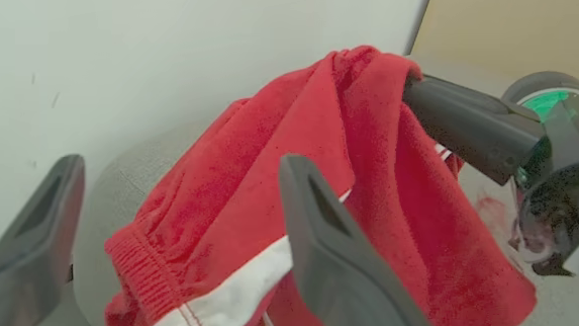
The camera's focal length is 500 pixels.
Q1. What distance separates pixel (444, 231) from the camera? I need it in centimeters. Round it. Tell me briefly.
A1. Pixel (444, 231) is at a depth of 21 cm.

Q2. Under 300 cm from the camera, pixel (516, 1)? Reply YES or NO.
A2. YES

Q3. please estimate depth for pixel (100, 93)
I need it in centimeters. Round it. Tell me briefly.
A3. Seen from the camera, pixel (100, 93) lies at a depth of 67 cm.

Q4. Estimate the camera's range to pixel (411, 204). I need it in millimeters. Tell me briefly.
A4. The range from the camera to pixel (411, 204) is 213 mm.

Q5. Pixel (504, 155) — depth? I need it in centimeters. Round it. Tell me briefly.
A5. The camera sees pixel (504, 155) at a depth of 23 cm.

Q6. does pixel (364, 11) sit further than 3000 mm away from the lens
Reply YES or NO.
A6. NO

